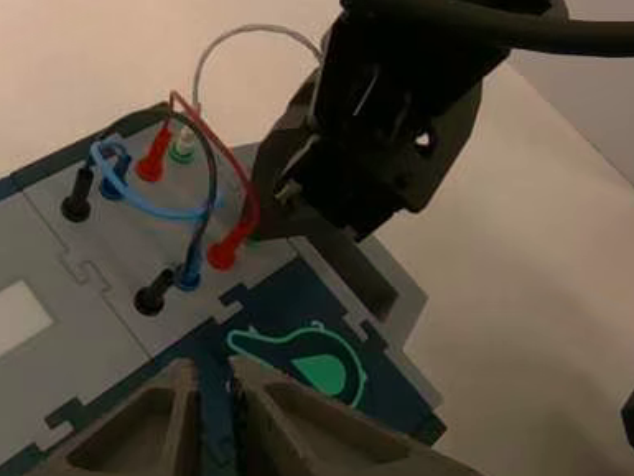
Q: How far from the camera would you say the spot at pixel (32, 218) is in cm? Roughly is fine.
A: About 31 cm
Q: Going by depth from the camera, is the spot at pixel (246, 331) the nearer one relative to the spot at pixel (132, 53)?
A: Yes
Q: Give me the depth of the spot at pixel (109, 447). Measure in cm. Roughly is fine.
A: About 9 cm
Q: Which is at a greater distance from the camera, the spot at pixel (22, 261) or the spot at pixel (516, 86)?
A: The spot at pixel (516, 86)
Q: At what distance from the camera does the spot at pixel (377, 328) appear in cm? Roughly is fine.
A: About 37 cm
